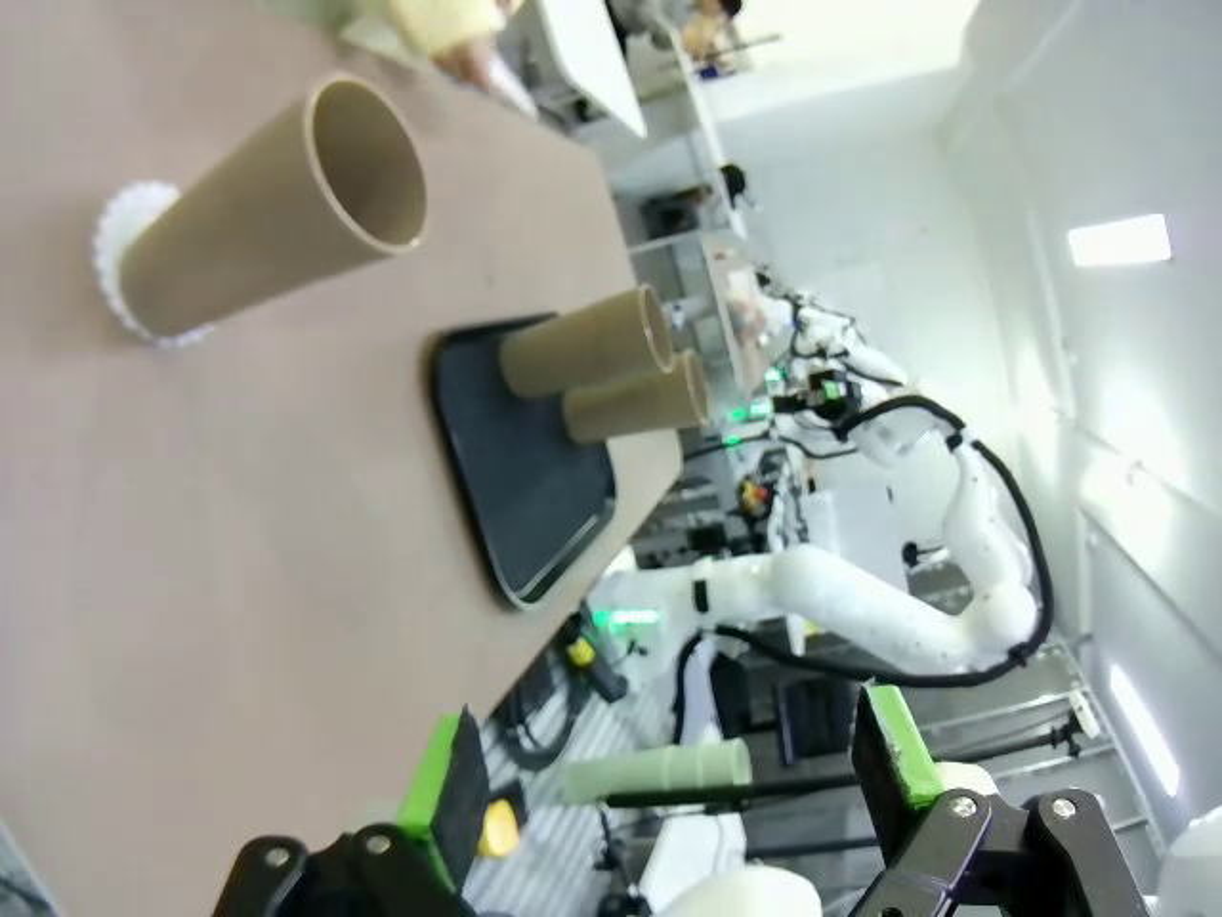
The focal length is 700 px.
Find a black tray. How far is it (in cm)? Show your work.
Pixel: (537, 491)
Opposite edges: (483, 325), (565, 570)
Size in pixels = √((565 − 483)² + (570 − 325)²) = 258 px
True size ≈ 26.0 cm
Distance = focal length × true size ÷ size in pixels = 700 × 26.0 ÷ 258 = 70.5 cm
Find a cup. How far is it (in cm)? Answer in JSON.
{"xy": [319, 195], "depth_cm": 24.0}
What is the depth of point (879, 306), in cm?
486.9
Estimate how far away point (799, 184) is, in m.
4.79
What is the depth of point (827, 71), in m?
3.54
